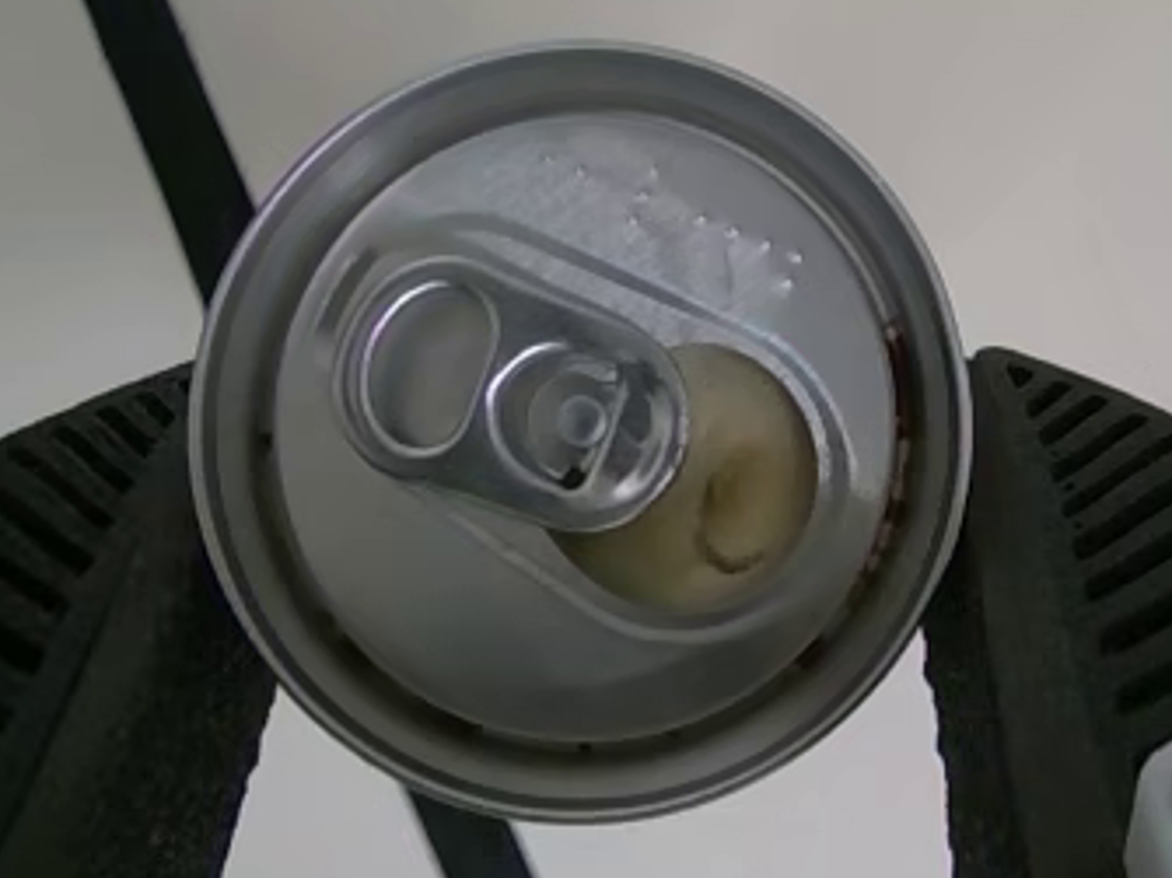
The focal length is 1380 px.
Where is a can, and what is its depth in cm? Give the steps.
Pixel: (579, 288)
Edge pixels: (190, 433), (967, 433)
Size in pixels = 967 - 190 = 777 px
True size ≈ 5.5 cm
Depth = focal length × true size / size in pixels = 1380 × 5.5 / 777 = 9.8 cm
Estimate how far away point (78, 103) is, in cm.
31.4
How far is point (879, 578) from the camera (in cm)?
9.8
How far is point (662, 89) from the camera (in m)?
0.101
